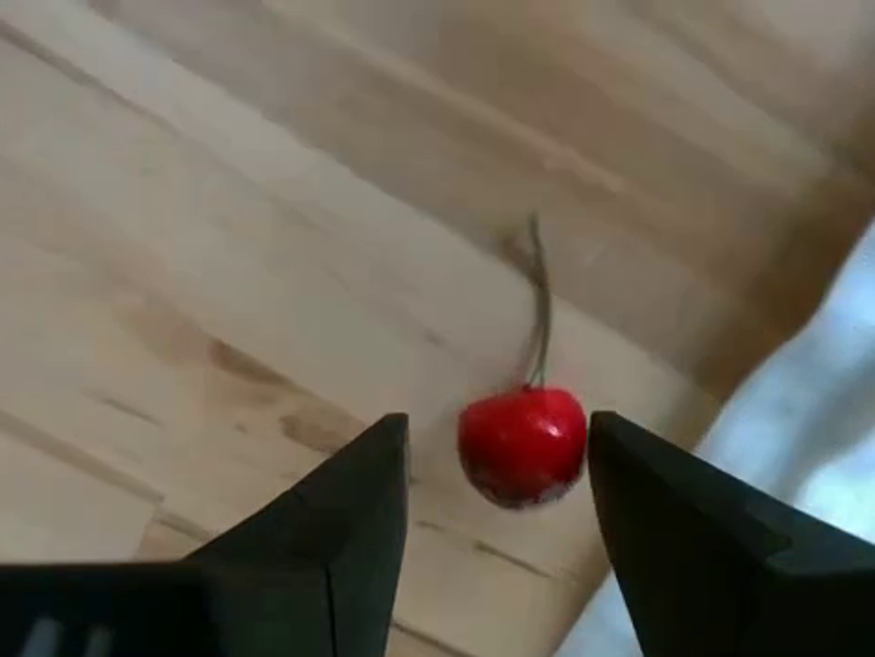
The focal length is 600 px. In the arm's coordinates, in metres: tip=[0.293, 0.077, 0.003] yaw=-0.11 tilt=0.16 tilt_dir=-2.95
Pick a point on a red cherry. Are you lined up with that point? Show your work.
Red cherry: pixel (522, 445)
Where the gripper would land: (508, 437)
Error right in the image ≈ 0.003 m
Error up in the image ≈ 0.002 m
Image right, in the arm's axes = (cos(yaw), sin(yaw)) = (cos(-0.11), sin(-0.11)) = (0.994, -0.110)
Image up, in the arm's axes = (-sin(yaw), cos(yaw)) = (0.110, 0.994)
Move = error right · image right + error up · image up = 0.003 · (0.994, -0.110) + 0.002 · (0.110, 0.994) = (0.003, 0.002) m
New position = tip + move = (0.293, 0.077) + (0.003, 0.002) = (0.296, 0.079) m
Distance to move = √(0.003² + 0.002²) = 0.004 m
Lined up (within 0.02 m)? 0.004 < 0.02, so yes
